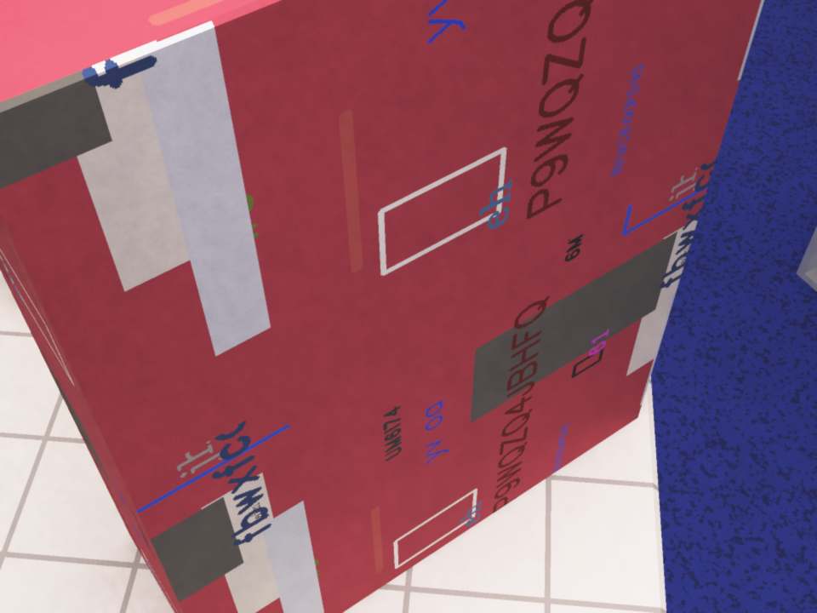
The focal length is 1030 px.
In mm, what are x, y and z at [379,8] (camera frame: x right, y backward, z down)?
(-4, -149, -43)

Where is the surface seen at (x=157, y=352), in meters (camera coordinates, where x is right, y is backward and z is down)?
(-0.042, -0.170, 0.008)

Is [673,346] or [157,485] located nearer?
[157,485]

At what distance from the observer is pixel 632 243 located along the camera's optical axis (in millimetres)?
248

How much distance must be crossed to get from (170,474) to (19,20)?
0.306 ft

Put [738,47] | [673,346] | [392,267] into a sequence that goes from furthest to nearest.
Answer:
[673,346] > [738,47] > [392,267]

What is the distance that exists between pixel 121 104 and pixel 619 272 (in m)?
0.151

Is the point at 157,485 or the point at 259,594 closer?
the point at 157,485

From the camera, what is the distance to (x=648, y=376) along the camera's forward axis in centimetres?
31.4

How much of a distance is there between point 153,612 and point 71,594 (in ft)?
0.083

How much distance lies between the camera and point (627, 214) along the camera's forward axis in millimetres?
236

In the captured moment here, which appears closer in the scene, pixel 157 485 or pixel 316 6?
pixel 316 6

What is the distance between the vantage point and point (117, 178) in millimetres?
141

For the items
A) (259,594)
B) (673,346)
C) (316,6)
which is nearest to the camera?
(316,6)

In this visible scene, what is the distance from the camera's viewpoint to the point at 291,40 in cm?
14.3

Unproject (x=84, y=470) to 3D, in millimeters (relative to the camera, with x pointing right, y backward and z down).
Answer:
(-102, -324, 52)

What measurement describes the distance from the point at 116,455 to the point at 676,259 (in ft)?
0.508

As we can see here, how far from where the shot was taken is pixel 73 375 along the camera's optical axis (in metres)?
0.165

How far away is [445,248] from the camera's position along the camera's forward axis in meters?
0.201

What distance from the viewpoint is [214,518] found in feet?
0.709

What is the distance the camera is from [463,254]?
206 mm

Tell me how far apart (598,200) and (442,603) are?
0.439ft

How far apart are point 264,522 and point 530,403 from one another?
0.269ft
